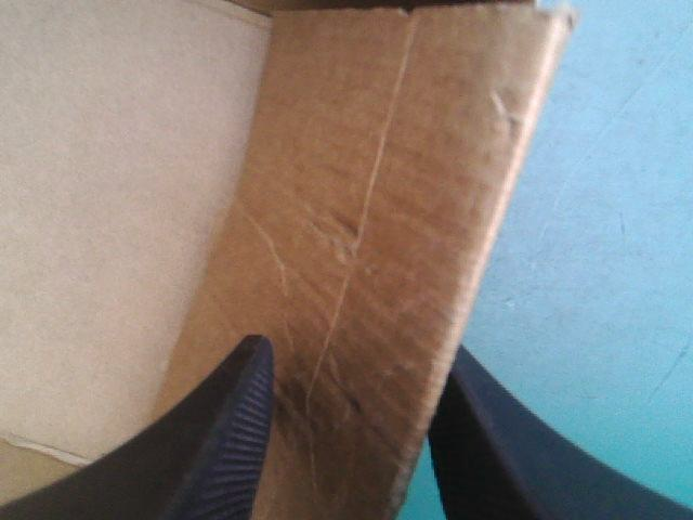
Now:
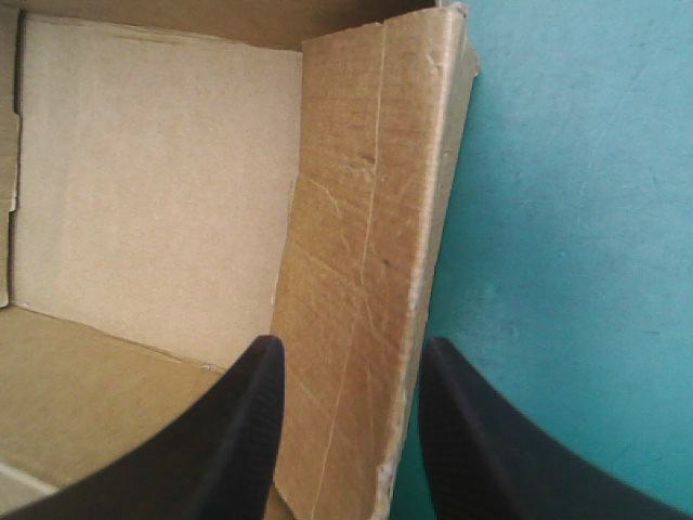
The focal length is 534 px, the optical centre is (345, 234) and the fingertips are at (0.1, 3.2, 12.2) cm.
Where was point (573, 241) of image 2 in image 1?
[523, 290]
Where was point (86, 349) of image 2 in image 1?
out of view
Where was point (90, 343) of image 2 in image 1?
out of view
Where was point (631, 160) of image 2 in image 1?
[602, 203]
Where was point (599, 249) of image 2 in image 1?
[549, 302]
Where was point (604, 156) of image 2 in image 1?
[575, 193]
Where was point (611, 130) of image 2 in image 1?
[587, 163]
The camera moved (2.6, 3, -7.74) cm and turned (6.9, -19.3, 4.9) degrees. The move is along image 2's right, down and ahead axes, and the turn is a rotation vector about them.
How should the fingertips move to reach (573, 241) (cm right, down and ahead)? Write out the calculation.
Same point in image 1: (523, 290)
Lens distortion: small
Corrected for the turn = (523, 290) rotated by (-6.9, 19.3, -4.9) degrees = (774, 347)
Disparity in x = 774 - 573 = 201 px
Pixels from centre = 774 - 345 = 429 px
Depth = (focal length · move right - pixels from centre · move ahead) / disparity = (534 · 2.6 - 429 · (-7.74)) / 201 = (1388.4 - (-3320.46)) / 201 = 4708.86 / 201 = 23.4 cm
Right of the camera = (x - centre x) · depth / focal length = (573 - 345) · 23.4 / 534 = 10.0 cm
Down from the camera = (y - centre y) · depth / focal length = (241 - 234) · 23.4 / 534 = 0.3 cm
Offset = (right, down, depth) - fingertips = (10.0, 0.3, 23.4) - (0.1, 3.2, 12.2) = (9.9, -2.9, 11.2) cm
Would closing now pinch that exact spot? no
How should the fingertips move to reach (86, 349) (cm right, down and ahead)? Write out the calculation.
Same point in image 1: out of view, so can't triangulate
Estimated depth ≈ 29.3 cm
Right of the camera ≈ -14.1 cm
Down from the camera ≈ 6.2 cm
Offset = (right, down, depth) - fingertips = (-14.1, 6.2, 29.3) - (0.1, 3.2, 12.2) = (-14.2, 3.0, 17.1) cm
Would closing now pinch that exact spot? no
